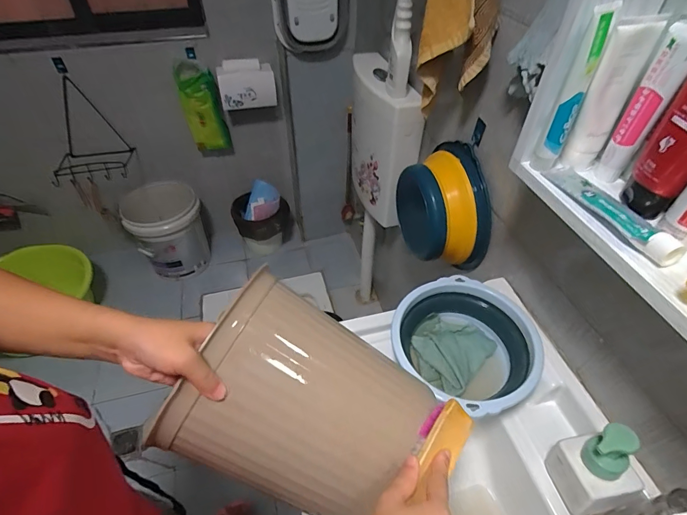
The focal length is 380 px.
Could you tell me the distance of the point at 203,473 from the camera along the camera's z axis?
1238 millimetres

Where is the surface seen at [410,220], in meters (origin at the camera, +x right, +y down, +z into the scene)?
(0.158, -0.087, 0.892)

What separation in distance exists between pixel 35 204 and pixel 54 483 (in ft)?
5.908

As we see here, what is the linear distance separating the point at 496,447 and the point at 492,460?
0.074 ft

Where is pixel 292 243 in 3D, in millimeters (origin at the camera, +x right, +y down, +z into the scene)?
(-271, -72, 1994)

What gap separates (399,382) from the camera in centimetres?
44.4

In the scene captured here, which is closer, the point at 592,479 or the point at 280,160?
the point at 592,479

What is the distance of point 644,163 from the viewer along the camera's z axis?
15.43 inches

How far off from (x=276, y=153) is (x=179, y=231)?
1.802 ft

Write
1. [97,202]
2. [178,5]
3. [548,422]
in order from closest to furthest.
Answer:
[548,422]
[178,5]
[97,202]

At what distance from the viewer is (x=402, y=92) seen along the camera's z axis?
3.065ft

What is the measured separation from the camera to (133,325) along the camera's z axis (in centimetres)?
33.4

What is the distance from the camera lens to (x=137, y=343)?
0.330 metres

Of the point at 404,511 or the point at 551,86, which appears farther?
the point at 551,86

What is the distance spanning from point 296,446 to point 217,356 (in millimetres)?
120

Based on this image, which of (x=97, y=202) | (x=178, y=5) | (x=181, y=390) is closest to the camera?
(x=181, y=390)

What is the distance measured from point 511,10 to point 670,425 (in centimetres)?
64.5

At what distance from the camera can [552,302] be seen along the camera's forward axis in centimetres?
64.2

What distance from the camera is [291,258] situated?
2.008 metres

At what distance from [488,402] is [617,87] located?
42.4 cm

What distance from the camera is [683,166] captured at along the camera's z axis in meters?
0.359

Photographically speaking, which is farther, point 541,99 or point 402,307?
point 402,307

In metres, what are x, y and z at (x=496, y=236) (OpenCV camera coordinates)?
(0.330, -0.046, 0.814)
